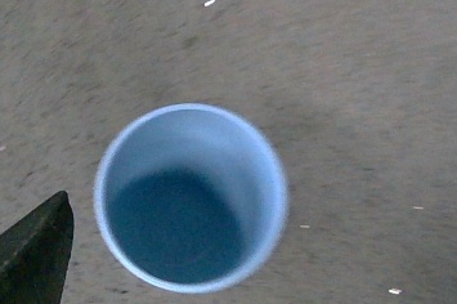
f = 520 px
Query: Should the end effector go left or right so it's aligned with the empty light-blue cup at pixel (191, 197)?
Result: left
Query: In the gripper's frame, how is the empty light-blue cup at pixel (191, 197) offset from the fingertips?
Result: left: 36 millimetres, down: 138 millimetres, forward: 167 millimetres
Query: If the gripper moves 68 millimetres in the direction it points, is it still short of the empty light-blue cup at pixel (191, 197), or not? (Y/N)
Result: Y
